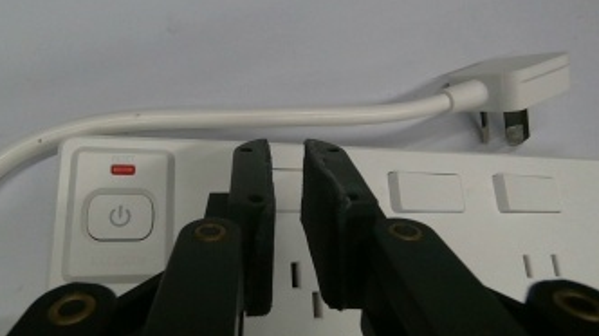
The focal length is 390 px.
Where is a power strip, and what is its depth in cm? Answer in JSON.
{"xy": [525, 214], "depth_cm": 14.2}
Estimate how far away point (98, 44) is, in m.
0.15
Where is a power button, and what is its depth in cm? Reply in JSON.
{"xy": [119, 212], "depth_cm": 11.1}
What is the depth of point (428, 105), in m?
0.15
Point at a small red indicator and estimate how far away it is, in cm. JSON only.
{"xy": [119, 168], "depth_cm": 11.5}
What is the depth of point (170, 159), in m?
0.12
